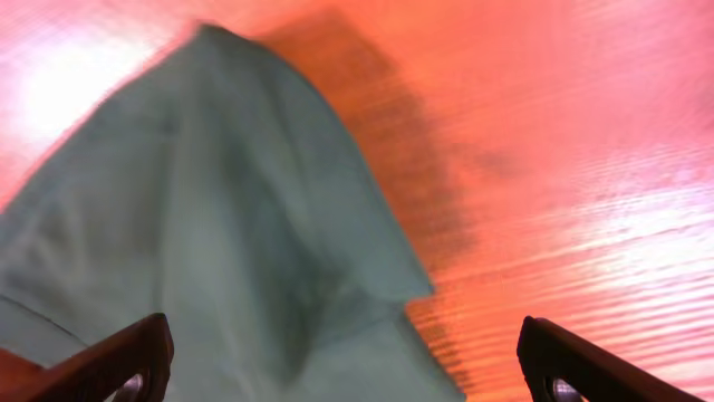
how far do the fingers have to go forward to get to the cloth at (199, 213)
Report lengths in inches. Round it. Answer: The cloth at (199, 213) is 6 inches ahead.
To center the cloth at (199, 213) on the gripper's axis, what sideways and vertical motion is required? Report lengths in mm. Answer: The gripper should go 106 millimetres left and 39 millimetres down.
